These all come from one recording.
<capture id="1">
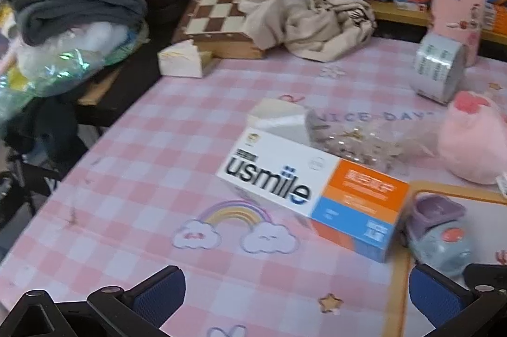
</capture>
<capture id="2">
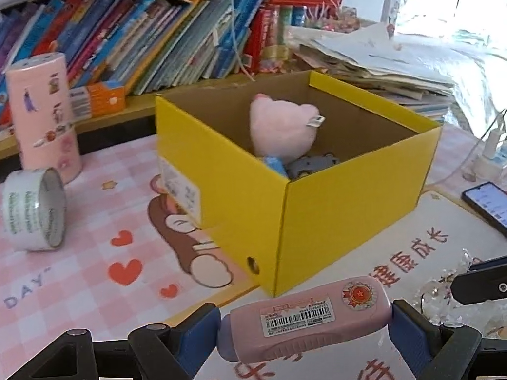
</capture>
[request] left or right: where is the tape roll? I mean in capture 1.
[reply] Right
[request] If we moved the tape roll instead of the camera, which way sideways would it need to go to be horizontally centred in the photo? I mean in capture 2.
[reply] Right
